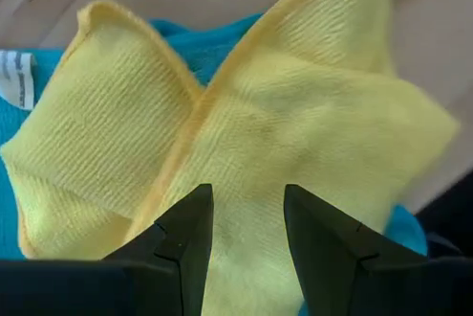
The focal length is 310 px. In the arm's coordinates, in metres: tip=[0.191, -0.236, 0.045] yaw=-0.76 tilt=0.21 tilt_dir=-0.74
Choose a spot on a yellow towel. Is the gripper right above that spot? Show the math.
Yellow towel: at (231, 115)
Where the gripper would land: (243, 185)
Error right in the picture ~ -0.004 m
Error up in the picture ~ 0.027 m
Picture right, in the arm's axes = (cos(yaw), sin(yaw)) = (cos(-0.76), sin(-0.76)) = (0.725, -0.689)
Picture up, in the arm's axes = (-sin(yaw), cos(yaw)) = (0.689, 0.725)
Move = error right * picture right + error up * picture up = -0.004 * (0.725, -0.689) + 0.027 * (0.689, 0.725) = (0.016, 0.022) m
New position = tip + move = (0.191, -0.236) + (0.016, 0.022) = (0.207, -0.214) m
Length of the move = sqrt(0.016**2 + 0.022**2) = 0.027 m
Lined up (within 0.02 m)? 0.027 >= 0.02, so no
